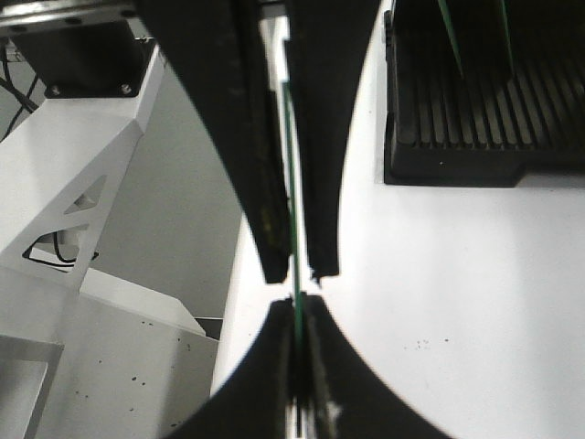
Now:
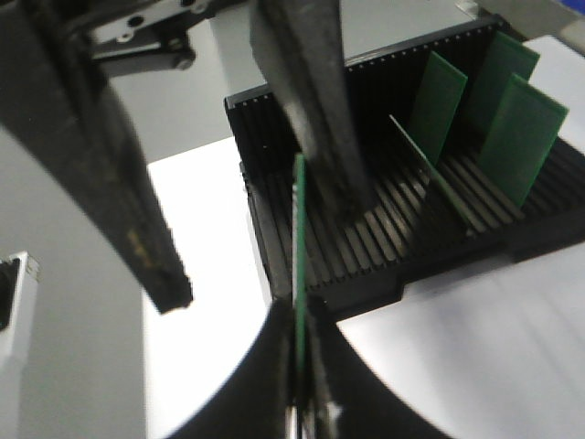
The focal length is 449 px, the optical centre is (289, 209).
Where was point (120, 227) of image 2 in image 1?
moved
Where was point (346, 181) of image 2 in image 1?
moved
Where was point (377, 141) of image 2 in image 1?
[544, 29]
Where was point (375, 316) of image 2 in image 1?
[482, 194]
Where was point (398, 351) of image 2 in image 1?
[495, 229]
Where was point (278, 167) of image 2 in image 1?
[427, 26]
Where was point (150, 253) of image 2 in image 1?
moved
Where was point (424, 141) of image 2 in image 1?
out of view
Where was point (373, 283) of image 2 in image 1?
[496, 161]
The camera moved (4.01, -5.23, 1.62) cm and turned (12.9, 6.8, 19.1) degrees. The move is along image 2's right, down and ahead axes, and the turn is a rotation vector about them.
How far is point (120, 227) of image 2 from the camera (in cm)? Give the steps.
In image 1: it moved, so can't triangulate
Depth by eye: about 9.6 cm
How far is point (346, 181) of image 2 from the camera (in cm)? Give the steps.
In image 1: it moved, so can't triangulate
Depth by eye: about 11.4 cm
